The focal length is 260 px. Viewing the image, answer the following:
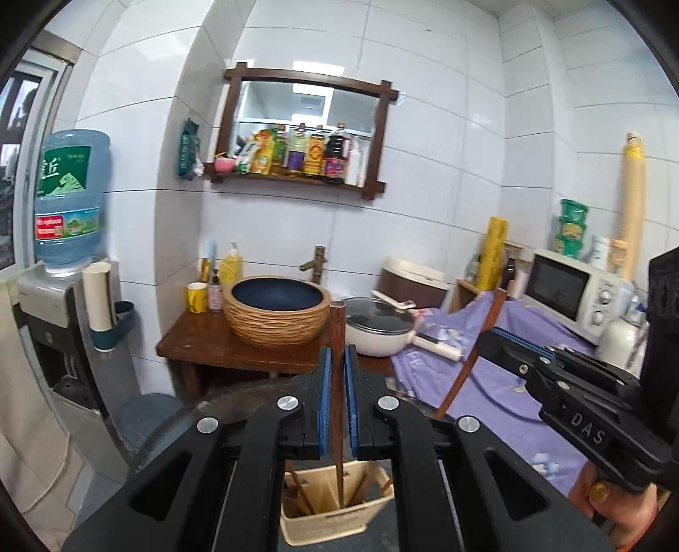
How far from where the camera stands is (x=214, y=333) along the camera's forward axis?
0.831 meters

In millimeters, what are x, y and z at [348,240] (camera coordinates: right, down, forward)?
(40, -202, 1147)

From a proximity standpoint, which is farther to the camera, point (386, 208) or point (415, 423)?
point (386, 208)

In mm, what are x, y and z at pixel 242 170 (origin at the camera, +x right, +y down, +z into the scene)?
(-378, -452, 899)

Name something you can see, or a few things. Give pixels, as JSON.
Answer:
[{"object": "beige perforated plastic utensil caddy", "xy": [335, 520]}]

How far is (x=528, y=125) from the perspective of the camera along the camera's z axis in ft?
2.920

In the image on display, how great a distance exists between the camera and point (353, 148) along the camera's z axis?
952mm

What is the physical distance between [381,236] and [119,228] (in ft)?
3.490

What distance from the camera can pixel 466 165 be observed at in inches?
43.84

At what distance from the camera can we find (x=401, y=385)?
0.789 meters

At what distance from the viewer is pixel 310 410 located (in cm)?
7.9

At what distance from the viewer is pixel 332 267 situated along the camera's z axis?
1173mm

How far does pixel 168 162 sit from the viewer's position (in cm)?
62.1

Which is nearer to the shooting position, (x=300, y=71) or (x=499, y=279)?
(x=300, y=71)

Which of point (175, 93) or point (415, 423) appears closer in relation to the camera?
point (415, 423)

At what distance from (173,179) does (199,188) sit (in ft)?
0.812

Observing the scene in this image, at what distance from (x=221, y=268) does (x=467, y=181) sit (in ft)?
4.076

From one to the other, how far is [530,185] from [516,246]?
33.2cm
